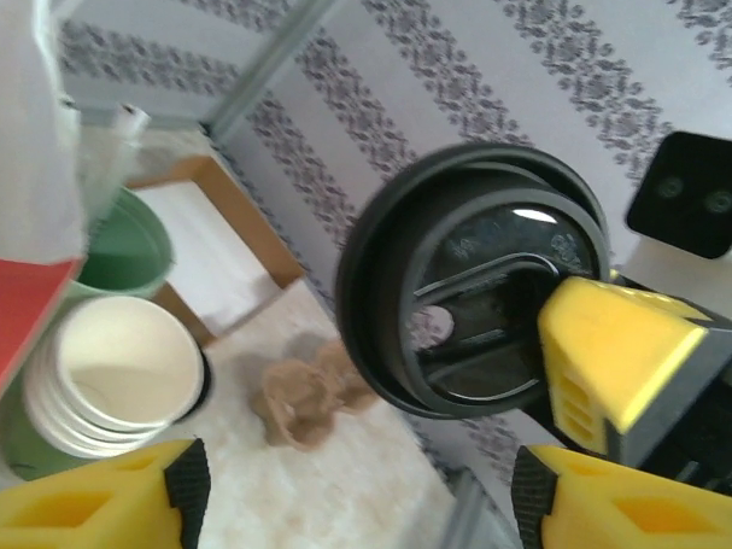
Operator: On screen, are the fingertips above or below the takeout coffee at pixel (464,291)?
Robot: below
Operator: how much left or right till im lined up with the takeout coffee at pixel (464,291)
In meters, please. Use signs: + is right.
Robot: +0.029
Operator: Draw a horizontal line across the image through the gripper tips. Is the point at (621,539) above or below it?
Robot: below
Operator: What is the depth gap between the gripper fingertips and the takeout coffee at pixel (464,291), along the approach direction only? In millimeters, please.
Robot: 51
